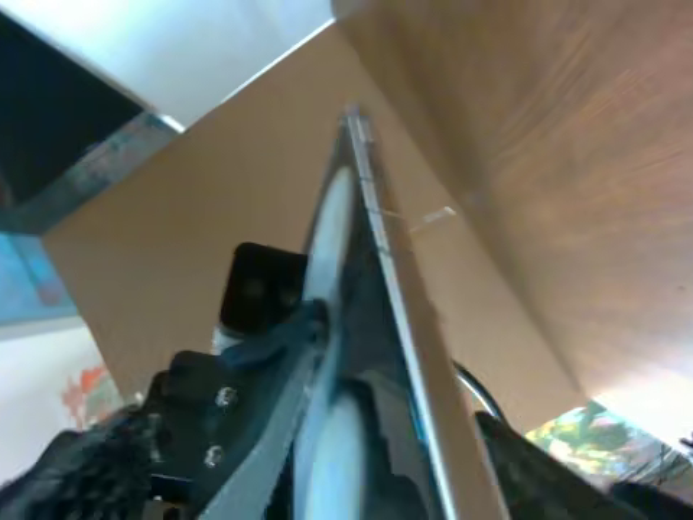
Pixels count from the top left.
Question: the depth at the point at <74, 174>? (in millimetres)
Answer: It's roughly 915 millimetres from the lens.

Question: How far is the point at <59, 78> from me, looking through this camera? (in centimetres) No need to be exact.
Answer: It's about 70 centimetres away.

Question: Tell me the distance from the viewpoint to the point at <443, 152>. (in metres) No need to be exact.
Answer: Around 0.73 metres.

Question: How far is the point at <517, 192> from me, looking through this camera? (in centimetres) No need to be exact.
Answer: About 55 centimetres from the camera.

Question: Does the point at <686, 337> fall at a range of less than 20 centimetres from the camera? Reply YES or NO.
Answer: NO

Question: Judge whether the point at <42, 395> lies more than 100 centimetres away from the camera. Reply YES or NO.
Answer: YES

